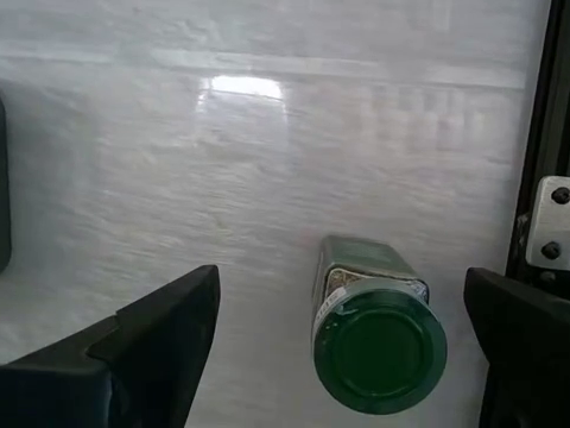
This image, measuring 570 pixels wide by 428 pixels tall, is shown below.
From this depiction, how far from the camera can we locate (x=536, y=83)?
214 mm

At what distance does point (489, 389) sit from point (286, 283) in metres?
0.15

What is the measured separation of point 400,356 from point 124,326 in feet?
0.29

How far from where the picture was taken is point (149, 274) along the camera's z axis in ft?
0.81

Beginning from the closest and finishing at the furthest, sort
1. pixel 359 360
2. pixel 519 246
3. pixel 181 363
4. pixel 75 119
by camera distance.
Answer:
pixel 181 363, pixel 359 360, pixel 519 246, pixel 75 119

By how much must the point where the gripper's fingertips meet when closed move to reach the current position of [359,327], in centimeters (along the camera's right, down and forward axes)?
(0.8, 1.8, 1.6)

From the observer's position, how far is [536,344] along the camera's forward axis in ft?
0.24

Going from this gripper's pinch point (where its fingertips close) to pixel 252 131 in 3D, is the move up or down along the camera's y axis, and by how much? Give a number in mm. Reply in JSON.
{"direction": "up", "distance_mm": 68}

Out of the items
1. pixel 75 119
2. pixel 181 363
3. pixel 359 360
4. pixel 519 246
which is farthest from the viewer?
pixel 75 119

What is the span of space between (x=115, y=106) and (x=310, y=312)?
173 millimetres

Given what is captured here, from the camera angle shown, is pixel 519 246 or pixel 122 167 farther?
pixel 122 167

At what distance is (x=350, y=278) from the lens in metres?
0.14

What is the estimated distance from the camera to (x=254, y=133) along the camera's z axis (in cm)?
23.1

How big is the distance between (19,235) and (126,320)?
22.5cm

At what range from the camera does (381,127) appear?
0.22 metres

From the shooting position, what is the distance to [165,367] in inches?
2.98

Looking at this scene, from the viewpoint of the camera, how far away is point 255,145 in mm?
232

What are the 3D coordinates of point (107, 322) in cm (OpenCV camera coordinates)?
(-3.3, 2.0, 7.2)

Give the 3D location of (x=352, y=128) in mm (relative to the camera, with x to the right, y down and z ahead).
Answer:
(40, -50, 226)

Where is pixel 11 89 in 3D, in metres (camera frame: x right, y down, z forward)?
(-0.165, -0.075, 0.239)

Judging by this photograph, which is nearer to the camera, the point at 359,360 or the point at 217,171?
the point at 359,360

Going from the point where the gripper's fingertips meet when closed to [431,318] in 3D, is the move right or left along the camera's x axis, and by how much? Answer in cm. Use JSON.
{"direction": "right", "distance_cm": 3.2}

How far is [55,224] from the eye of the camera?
24.7 cm

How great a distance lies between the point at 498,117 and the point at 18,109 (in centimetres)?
28.8

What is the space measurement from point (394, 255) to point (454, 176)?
0.07 m

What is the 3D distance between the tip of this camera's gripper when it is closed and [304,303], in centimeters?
13.8

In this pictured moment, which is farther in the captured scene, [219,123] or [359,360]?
[219,123]
